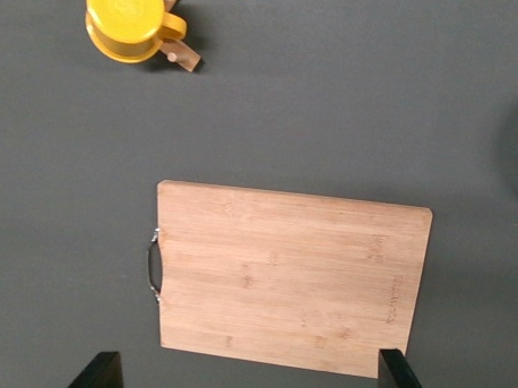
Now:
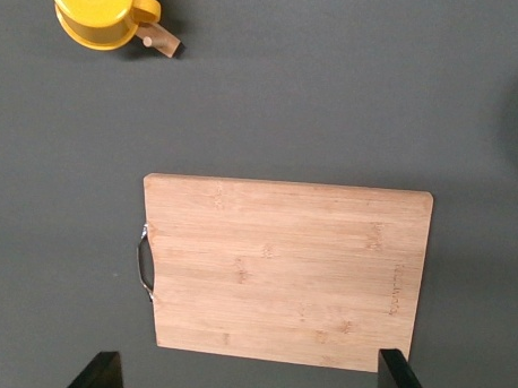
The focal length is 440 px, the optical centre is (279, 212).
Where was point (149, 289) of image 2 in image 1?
[156, 291]
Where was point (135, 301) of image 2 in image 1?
[140, 302]
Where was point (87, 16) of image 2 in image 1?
[119, 32]
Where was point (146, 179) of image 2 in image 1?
[160, 185]
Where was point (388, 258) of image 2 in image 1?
[388, 269]
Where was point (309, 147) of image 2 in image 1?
[317, 161]
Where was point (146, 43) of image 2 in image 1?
[171, 58]
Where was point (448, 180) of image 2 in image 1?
[447, 197]
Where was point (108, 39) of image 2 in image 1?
[134, 52]
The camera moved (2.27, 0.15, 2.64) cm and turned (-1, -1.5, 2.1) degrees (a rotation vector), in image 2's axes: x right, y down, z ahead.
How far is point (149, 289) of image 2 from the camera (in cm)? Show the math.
Same point in image 1: (156, 291)
Lens distortion: small
With the camera's turn undone = (156, 291) rotated by (1, 1.5, -2.1) degrees = (171, 287)
Parallax in x = 171 − 149 = 22 px
Pixels from centre = 171 − 279 = -108 px
Depth = (focal length × move right − pixels from centre × move ahead) ÷ parallax = (440 × 2.27 − (-108) × 2.64) ÷ 22 = (998.8 − (-285.12)) ÷ 22 = 1283.92 ÷ 22 = 58.4 cm
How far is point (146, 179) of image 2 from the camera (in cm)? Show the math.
Same point in image 1: (160, 185)
Lens distortion: small
With the camera's turn undone = (160, 185) rotated by (1, 1.5, -2.1) degrees = (171, 182)
Parallax in x = 171 − 146 = 25 px
Pixels from centre = 171 − 279 = -108 px
Depth = (focal length × move right − pixels from centre × move ahead) ÷ parallax = (440 × 2.27 − (-108) × 2.64) ÷ 25 = (998.8 − (-285.12)) ÷ 25 = 1283.92 ÷ 25 = 51.4 cm
